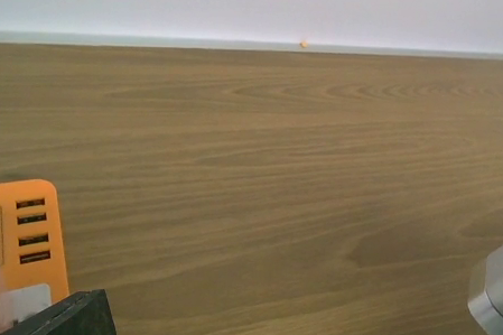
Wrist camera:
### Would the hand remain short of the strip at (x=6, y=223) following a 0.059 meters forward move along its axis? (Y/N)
Y

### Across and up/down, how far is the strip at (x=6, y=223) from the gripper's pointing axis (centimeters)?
left 14.7, down 4.8

